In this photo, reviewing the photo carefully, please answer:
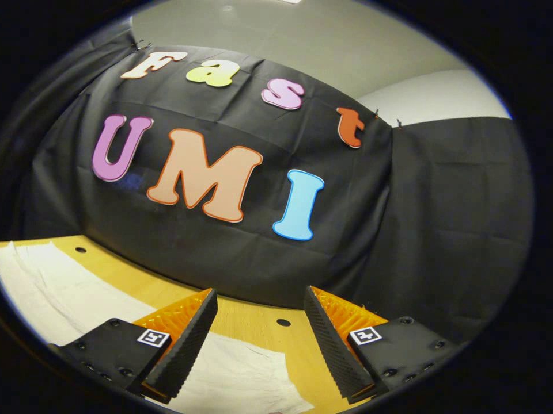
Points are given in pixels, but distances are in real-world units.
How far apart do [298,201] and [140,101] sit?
2.768 ft

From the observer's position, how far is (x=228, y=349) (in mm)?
314

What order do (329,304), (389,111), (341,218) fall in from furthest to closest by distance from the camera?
(389,111) > (341,218) > (329,304)

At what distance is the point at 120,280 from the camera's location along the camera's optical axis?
374 mm

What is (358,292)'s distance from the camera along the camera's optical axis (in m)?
0.820

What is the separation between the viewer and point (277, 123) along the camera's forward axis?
685mm

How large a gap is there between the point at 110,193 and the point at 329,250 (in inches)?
36.88

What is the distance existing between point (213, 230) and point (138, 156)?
0.427m

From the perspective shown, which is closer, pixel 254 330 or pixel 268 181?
pixel 254 330

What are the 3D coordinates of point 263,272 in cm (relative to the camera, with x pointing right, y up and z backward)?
(-4.6, -28.5, -66.0)

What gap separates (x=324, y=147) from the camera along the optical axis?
0.769 m

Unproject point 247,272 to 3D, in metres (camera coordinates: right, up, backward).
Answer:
(-0.105, -0.278, -0.643)

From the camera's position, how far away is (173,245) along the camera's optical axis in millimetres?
569

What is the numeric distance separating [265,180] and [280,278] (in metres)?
0.439

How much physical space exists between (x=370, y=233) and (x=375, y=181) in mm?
307

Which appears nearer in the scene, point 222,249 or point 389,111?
point 222,249

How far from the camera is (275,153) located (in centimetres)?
68.1

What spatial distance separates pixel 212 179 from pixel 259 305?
23.65 inches

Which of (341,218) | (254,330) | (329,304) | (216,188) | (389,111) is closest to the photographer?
(329,304)

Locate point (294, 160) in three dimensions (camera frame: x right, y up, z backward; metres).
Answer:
(0.075, 0.210, -0.715)

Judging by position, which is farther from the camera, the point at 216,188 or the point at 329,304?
the point at 216,188

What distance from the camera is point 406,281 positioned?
0.637 meters

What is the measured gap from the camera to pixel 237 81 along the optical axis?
0.626 m
